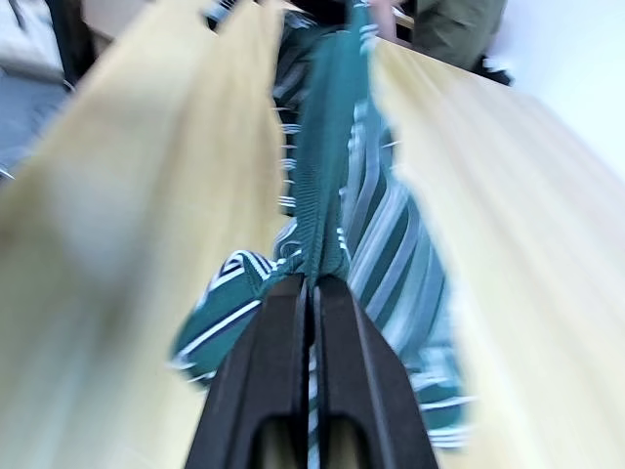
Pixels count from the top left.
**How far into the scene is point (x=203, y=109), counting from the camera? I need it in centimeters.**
34.4 centimeters

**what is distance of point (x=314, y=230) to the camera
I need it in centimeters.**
9.4 centimeters

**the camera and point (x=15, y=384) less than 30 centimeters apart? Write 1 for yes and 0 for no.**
1

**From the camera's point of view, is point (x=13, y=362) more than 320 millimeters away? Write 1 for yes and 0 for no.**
0

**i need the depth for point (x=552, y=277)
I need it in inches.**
13.9 inches

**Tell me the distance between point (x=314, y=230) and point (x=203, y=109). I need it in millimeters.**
321 millimeters

